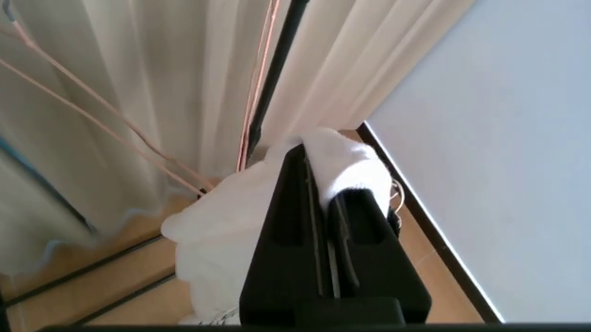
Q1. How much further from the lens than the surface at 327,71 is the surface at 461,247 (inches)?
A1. by 18.3 in

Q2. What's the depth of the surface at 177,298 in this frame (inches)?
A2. The surface at 177,298 sits about 45.7 in away.

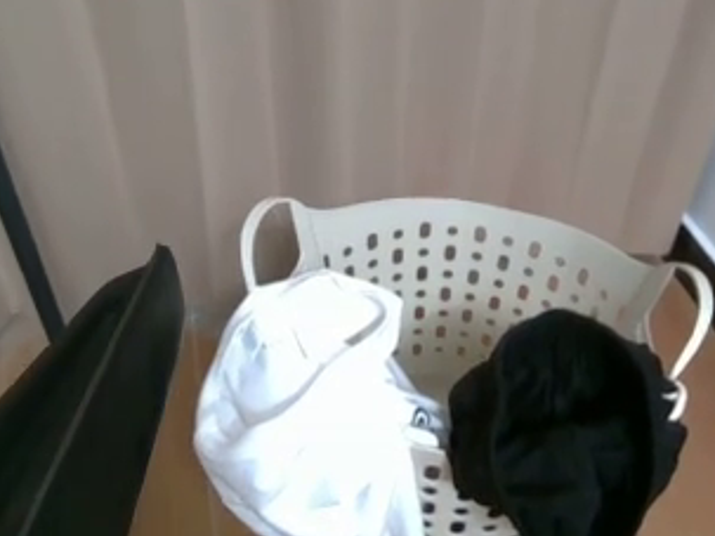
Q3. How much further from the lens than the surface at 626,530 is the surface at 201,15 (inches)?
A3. by 12.2 in

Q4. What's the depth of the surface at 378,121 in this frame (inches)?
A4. The surface at 378,121 sits about 41.0 in away.

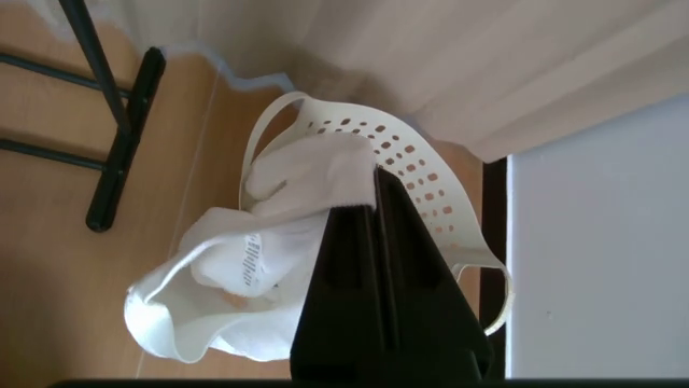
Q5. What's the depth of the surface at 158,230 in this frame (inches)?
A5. The surface at 158,230 sits about 27.6 in away.

